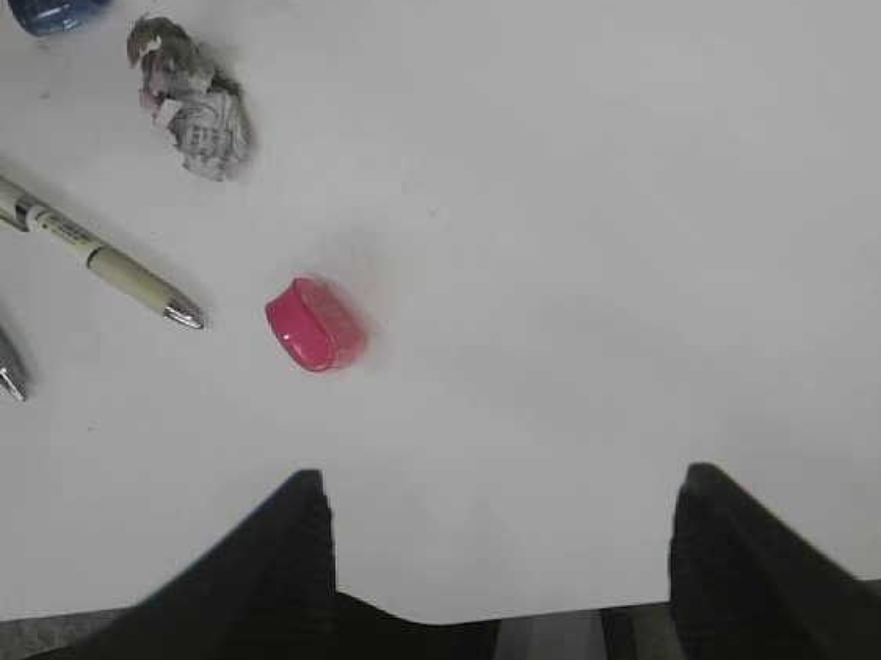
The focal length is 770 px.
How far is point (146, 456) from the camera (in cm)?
35.2
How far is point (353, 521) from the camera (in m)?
0.34
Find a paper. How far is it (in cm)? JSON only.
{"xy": [190, 99], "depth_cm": 31.2}
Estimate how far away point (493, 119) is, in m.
0.32
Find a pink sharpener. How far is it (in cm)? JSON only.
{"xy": [311, 322], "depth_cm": 29.8}
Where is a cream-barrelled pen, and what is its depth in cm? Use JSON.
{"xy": [22, 209], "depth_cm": 33.5}
